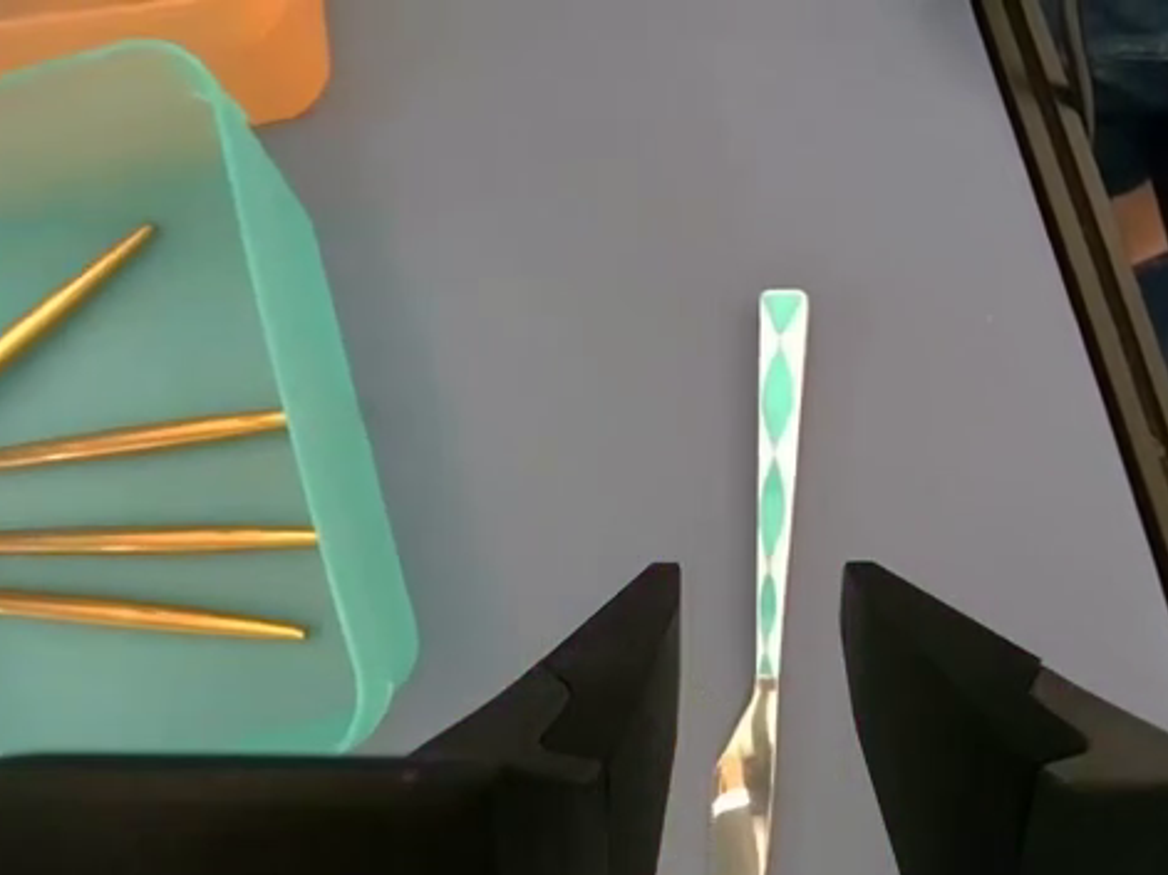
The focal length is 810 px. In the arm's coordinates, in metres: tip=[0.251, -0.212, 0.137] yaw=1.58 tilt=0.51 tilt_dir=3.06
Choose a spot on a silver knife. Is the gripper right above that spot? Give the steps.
Silver knife: at (745, 769)
Where the gripper would land: (699, 588)
Offset right in the image ~ 0.014 m
Offset up in the image ~ -0.052 m
Image right, in the arm's axes = (cos(yaw), sin(yaw)) = (cos(1.58), sin(1.58)) = (-0.009, 1.000)
Image up, in the arm's axes = (-sin(yaw), cos(yaw)) = (-1.000, -0.009)
Move = offset right * image right + offset up * image up = 0.014 * (-0.009, 1.000) + (-0.052) * (-1.000, -0.009) = (0.052, 0.014) m
Goal = tip + move = (0.251, -0.212) + (0.052, 0.014) = (0.303, -0.198) m
Distance to move = sqrt(0.052**2 + 0.014**2) = 0.054 m
Lined up (within 0.02 m)? 0.054 >= 0.02, so no
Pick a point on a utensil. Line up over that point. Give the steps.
Utensil: at (8, 603)
Where the gripper would land: (699, 588)
Offset right in the image ~ -0.202 m
Offset up in the image ~ -0.003 m
Image right, in the arm's axes = (cos(yaw), sin(yaw)) = (cos(1.58), sin(1.58)) = (-0.009, 1.000)
Image up, in the arm's axes = (-sin(yaw), cos(yaw)) = (-1.000, -0.009)
Move = offset right * image right + offset up * image up = -0.202 * (-0.009, 1.000) + (-0.003) * (-1.000, -0.009) = (0.005, -0.202) m
Goal = tip + move = (0.251, -0.212) + (0.005, -0.202) = (0.256, -0.414) m
Distance to move = sqrt(0.005**2 + (-0.202)**2) = 0.202 m
Lined up already (within 0.02 m)? 0.202 >= 0.02, so no
